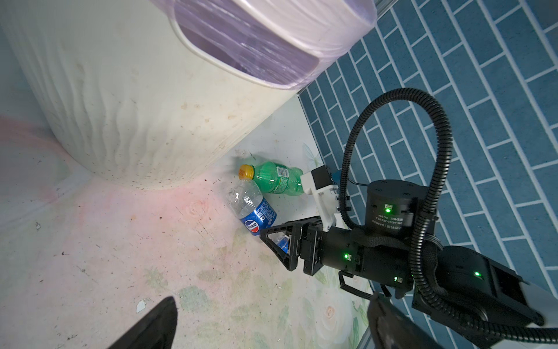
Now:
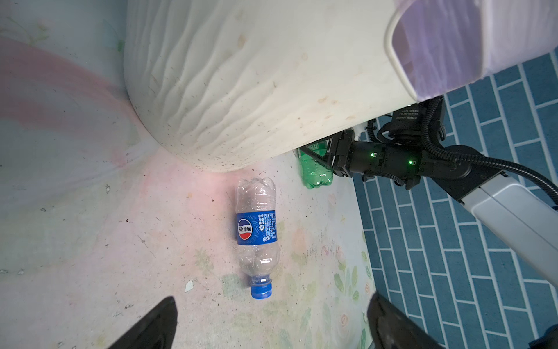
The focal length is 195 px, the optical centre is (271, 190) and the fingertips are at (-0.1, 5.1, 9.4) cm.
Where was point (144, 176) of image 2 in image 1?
[79, 207]
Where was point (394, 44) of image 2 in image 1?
[197, 46]
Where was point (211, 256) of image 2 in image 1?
[164, 272]
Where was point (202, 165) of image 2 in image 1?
[140, 186]
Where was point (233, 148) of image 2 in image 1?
[151, 164]
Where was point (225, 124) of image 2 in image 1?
[125, 144]
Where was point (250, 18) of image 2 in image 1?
[71, 46]
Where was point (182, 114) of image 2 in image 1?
[88, 142]
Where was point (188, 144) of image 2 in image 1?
[113, 169]
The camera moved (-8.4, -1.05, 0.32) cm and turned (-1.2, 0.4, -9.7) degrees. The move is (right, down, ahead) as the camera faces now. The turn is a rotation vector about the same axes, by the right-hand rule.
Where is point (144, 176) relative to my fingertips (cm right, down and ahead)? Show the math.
Same point in image 1: (79, 207)
Lens distortion: small
Corrected for the turn = (79, 207) rotated by (1.2, -0.4, 9.7) degrees = (77, 170)
Disparity in x = 77 - 144 = -67 px
Pixels from centre = 77 - 271 = -194 px
Depth = (focal length · move right - pixels from centre · move ahead) / disparity = (195 · (-8.4) - (-194) · 0.32) / (-67) = (-1638 - (-62.08)) / (-67) = -1575.92 / (-67) = 23.5 cm
Right of the camera = (x - centre x) · depth / focal length = (144 - 271) · 23.5 / 195 = -15.3 cm
Down from the camera = (y - centre y) · depth / focal length = (176 - 190) · 23.5 / 195 = -1.7 cm
From the fingertips = (right, down, depth) - fingertips = (-15.3, -1.7, 23.5) - (-0.1, 5.1, 9.4) = (-15.2, -6.8, 14.1) cm
Between the fingers? no
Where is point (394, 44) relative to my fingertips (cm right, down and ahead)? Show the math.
Same point in image 1: (197, 46)
Lens distortion: small
Corrected for the turn = (197, 46) rotated by (1.2, -0.4, 9.7) degrees = (220, 28)
Disparity in x = 220 - 394 = -174 px
Pixels from centre = 220 - 271 = -51 px
Depth = (focal length · move right - pixels from centre · move ahead) / disparity = (195 · (-8.4) - (-51) · 0.32) / (-174) = (-1638 - (-16.32)) / (-174) = -1621.68 / (-174) = 9.3 cm
Right of the camera ≈ 5.8 cm
Down from the camera ≈ -6.5 cm
From the fingertips = (right, down, depth) - fingertips = (5.8, -6.5, 9.3) - (-0.1, 5.1, 9.4) = (5.9, -11.6, -0.1) cm
Between the fingers? no
